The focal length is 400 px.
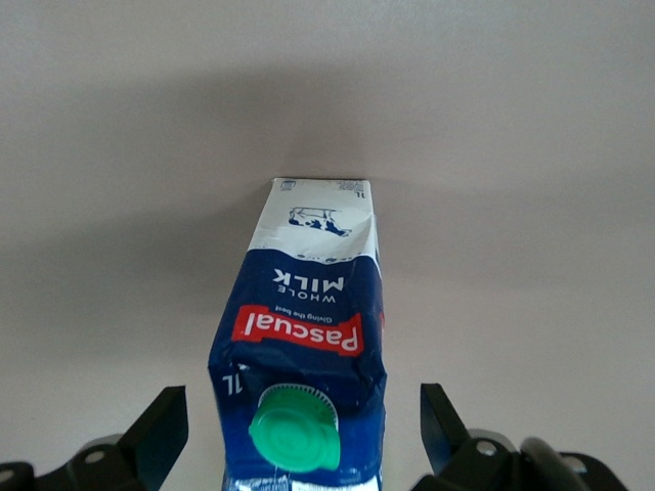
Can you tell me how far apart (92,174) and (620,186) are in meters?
0.411

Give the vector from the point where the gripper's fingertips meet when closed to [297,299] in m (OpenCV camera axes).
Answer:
(-0.004, -0.036, 0.018)

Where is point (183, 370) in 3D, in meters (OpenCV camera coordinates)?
(-0.149, 0.126, 0.401)

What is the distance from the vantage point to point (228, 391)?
14.8 centimetres

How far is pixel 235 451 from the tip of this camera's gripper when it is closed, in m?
0.035

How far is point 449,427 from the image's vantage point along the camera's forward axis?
0.117 meters

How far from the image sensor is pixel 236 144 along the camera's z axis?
0.293 meters

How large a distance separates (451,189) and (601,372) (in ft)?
0.870

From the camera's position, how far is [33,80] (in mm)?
273

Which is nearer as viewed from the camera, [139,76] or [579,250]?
[139,76]

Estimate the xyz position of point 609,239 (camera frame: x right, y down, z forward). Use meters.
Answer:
(0.233, -0.006, 0.327)

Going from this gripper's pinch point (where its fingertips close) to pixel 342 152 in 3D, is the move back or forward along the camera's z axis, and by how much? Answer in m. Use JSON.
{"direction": "forward", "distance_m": 0.132}

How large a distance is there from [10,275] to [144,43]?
24.4 centimetres

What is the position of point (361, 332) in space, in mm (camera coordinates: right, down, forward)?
(13, 35, 164)

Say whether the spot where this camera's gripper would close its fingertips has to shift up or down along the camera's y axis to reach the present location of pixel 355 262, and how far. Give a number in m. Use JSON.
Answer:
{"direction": "up", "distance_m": 0.052}

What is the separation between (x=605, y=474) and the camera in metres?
0.093

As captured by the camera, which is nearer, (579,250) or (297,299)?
(297,299)

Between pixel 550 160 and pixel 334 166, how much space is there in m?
0.163

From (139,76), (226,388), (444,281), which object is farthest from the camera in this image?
(444,281)

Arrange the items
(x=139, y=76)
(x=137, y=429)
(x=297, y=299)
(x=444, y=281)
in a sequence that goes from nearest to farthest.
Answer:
(x=137, y=429) → (x=297, y=299) → (x=139, y=76) → (x=444, y=281)

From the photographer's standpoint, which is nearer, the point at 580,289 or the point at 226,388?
the point at 226,388

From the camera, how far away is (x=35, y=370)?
403 millimetres

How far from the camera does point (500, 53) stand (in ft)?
0.862

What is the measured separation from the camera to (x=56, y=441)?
0.456 meters

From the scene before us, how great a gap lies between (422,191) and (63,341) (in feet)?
1.203

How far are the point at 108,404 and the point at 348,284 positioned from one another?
373mm

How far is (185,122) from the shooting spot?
0.938ft
